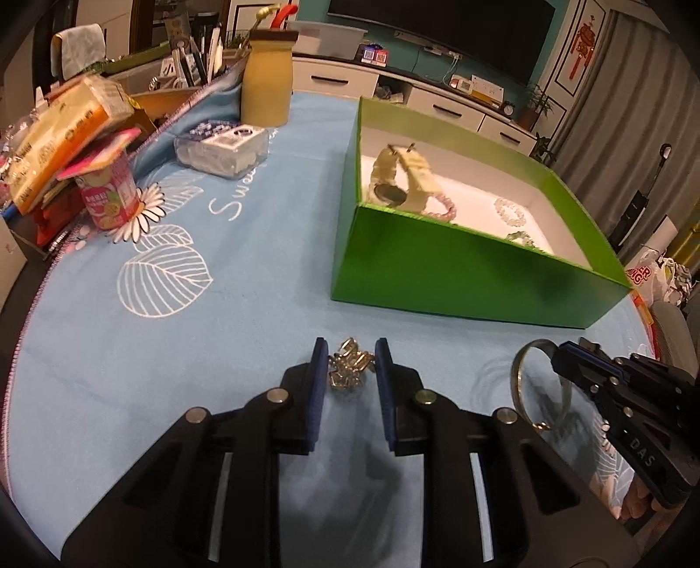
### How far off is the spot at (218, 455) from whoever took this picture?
2.5 in.

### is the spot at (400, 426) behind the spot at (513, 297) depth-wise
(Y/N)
N.

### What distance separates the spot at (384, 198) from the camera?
8.4 in.

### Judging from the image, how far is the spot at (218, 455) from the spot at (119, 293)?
5.3 in.

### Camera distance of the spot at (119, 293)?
5.0 in.

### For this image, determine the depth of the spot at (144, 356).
4.4 in.

